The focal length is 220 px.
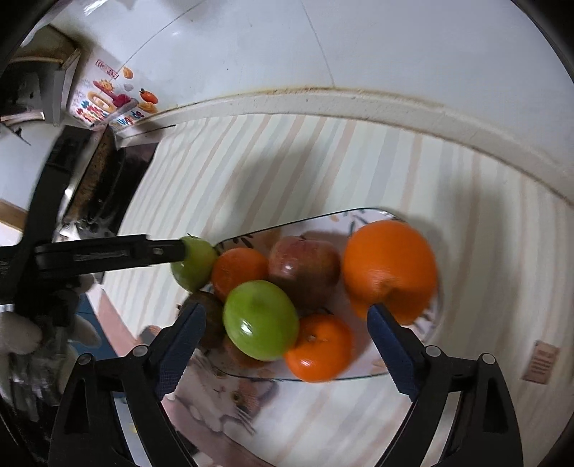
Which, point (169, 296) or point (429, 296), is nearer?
point (429, 296)

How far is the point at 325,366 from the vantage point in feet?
0.51

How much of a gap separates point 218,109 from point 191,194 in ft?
0.60

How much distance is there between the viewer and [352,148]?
26.0cm

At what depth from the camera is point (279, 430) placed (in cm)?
19.6

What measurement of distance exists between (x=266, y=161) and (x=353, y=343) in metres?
0.26

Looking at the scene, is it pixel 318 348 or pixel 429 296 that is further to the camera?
pixel 318 348

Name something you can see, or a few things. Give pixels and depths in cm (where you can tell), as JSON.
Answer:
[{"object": "smaller orange", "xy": [319, 350], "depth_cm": 15.7}, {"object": "shallow glass plate", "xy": [251, 240]}]

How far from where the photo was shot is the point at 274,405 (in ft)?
0.68

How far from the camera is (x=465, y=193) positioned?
0.19 metres

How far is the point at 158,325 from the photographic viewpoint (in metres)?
0.31

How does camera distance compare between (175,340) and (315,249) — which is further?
(315,249)

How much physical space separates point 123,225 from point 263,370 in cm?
47.3

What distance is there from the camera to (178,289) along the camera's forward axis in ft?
1.01

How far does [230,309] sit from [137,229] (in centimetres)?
38.2

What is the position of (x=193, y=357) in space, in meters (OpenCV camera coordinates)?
(-0.130, 0.160, 0.266)

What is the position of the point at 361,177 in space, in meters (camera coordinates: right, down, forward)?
(0.090, -0.079, 0.245)

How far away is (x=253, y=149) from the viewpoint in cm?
32.4
